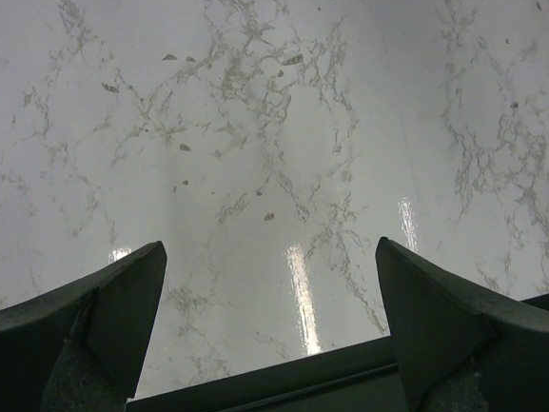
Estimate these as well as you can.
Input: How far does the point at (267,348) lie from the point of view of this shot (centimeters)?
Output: 35.1
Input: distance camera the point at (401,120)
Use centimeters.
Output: 41.3
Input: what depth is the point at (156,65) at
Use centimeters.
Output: 35.9
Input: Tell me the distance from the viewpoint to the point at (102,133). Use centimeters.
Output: 34.0
